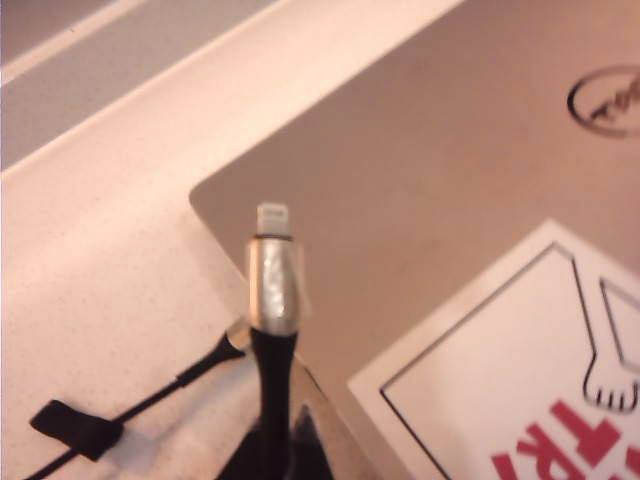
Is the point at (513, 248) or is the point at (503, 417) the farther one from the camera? The point at (513, 248).
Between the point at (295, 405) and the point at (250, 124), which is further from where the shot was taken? The point at (250, 124).
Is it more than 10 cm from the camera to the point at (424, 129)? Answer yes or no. Yes.
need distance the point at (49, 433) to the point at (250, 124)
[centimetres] 18.9 cm.
